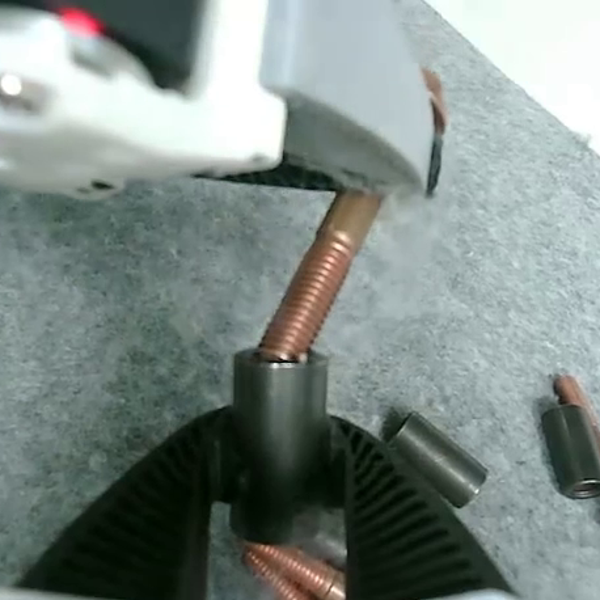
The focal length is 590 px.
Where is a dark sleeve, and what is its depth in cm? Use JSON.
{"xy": [282, 388], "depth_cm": 11.2}
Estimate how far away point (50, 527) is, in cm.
16.1
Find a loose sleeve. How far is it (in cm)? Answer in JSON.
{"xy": [438, 457], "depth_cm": 20.1}
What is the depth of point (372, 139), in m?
0.088
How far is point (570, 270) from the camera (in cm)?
32.3
